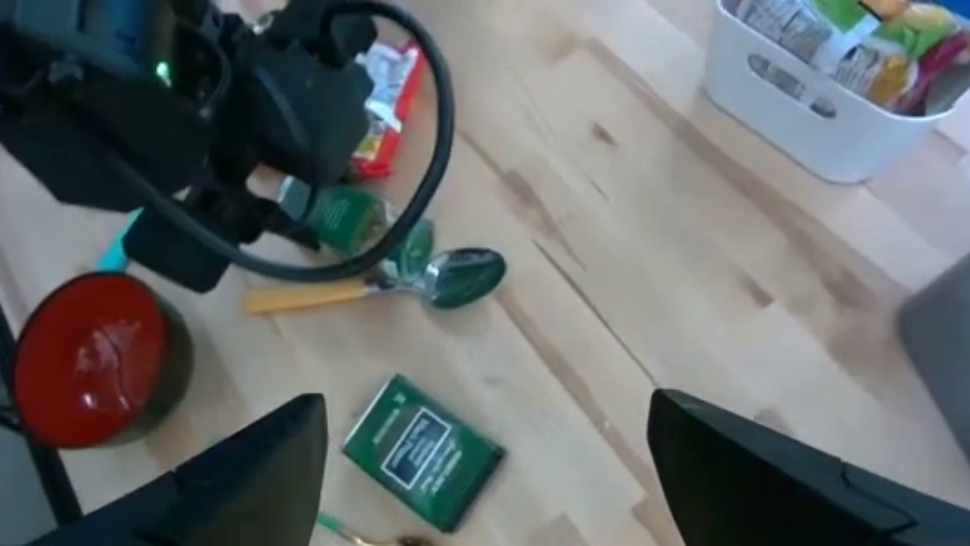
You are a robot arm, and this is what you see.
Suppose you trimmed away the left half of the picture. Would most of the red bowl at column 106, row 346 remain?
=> no
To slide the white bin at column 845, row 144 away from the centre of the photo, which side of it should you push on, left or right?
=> left
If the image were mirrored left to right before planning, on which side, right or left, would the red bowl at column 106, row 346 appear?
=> right
